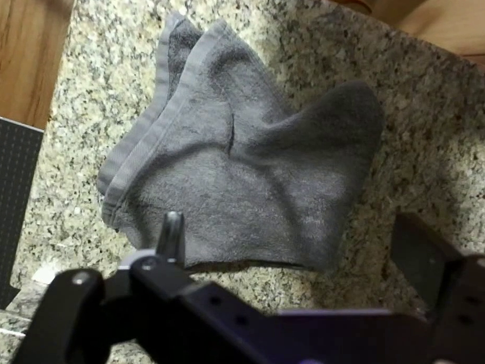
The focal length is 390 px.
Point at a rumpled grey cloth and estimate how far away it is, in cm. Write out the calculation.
Pixel: (226, 185)
Edges: (139, 116), (350, 209)
Apparent span = √((350 - 139)² + (209 - 116)²) = 231 px
Actual span ≈ 30.8 cm
Distance from the camera = focal length · actual span / apparent span = 390 · 30.8 / 231 = 52.0 cm
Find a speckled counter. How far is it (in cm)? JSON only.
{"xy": [480, 174], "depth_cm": 53.3}
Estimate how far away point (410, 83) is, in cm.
49.4
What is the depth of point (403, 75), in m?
0.491
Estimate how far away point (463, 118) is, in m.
0.510
